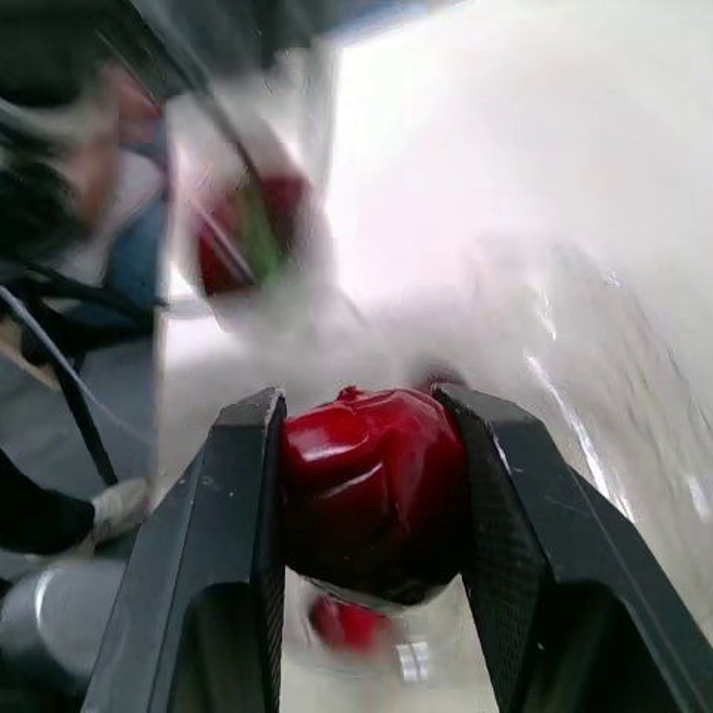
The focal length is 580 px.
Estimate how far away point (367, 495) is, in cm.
7.5
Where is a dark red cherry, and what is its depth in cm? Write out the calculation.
Location: (369, 489)
Endpoints: (374, 392), (374, 599)
Span in pixels = 599 − 392 = 207 px
Physical span ≈ 2.8 cm
Depth = focal length × physical span ÷ span in pixels = 580 × 2.8 ÷ 207 = 7.8 cm
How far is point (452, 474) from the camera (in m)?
0.08
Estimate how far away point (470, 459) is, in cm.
7.9
